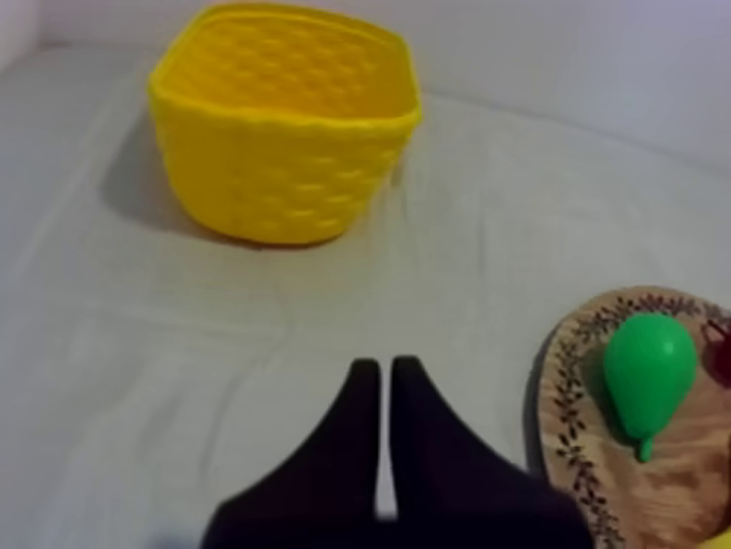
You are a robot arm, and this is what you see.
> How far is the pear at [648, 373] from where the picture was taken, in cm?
roughly 33.0 cm
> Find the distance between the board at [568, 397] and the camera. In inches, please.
roughly 14.0 in
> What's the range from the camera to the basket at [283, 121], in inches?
roughly 13.1 in
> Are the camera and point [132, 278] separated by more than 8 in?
yes
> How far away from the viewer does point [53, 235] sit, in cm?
roughly 39.2 cm
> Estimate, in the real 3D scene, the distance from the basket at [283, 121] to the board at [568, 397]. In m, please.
roughly 0.256 m
